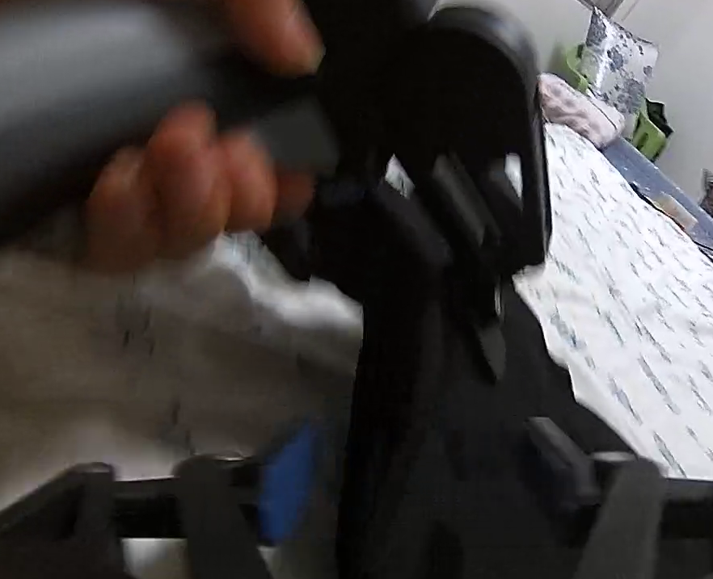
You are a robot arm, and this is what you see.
How much farther away does pixel (555,19) sit than pixel (8,337)? about 228.8 centimetres
Pixel (122,115) is how far from pixel (491,69)? about 9.0 centimetres
Is pixel (128,399) further away from the camera than pixel (491,69)? Write 1 for yes and 0 for no. 1
Would you say pixel (610,77) or pixel (216,369) is farther from the camera? pixel (610,77)
what depth is pixel (122,115) at about 11.3 centimetres
What distance is there between pixel (128,399) and pixel (555,19)? about 278.6 centimetres
